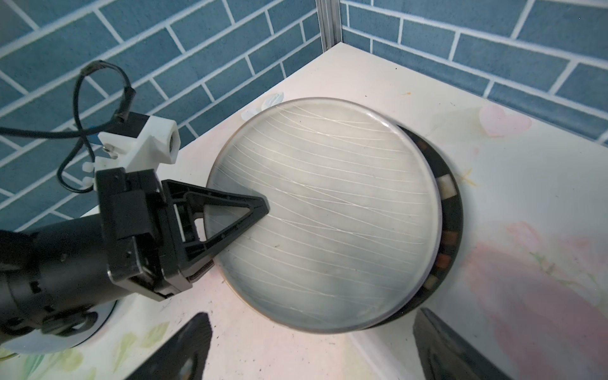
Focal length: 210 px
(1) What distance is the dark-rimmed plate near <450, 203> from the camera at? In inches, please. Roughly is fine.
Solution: 8 in
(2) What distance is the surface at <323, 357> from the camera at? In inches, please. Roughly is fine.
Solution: 7 in
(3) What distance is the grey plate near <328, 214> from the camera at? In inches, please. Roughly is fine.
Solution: 8 in
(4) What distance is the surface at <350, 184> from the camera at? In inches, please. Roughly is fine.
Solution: 8 in
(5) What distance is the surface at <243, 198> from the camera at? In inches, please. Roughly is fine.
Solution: 8 in
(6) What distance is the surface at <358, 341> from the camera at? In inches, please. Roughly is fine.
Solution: 7 in
